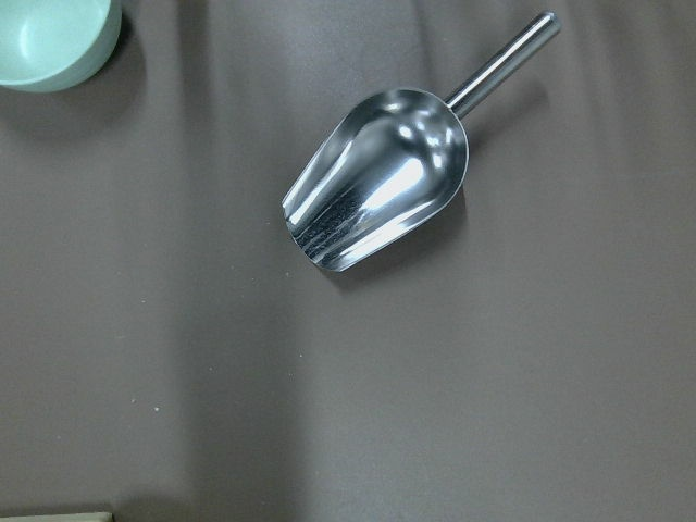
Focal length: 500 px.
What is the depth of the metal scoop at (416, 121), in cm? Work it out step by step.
Actual size ≈ 7.9 cm
Edges: (386, 91), (465, 170)
Apparent size = sqrt((465 - 386)^2 + (170 - 91)^2) = 112 px
Depth = focal length * actual size / apparent size = 500 * 7.9 / 112 = 35.3 cm
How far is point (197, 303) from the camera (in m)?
0.39
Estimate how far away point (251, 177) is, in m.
0.40
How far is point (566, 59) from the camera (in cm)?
39.3
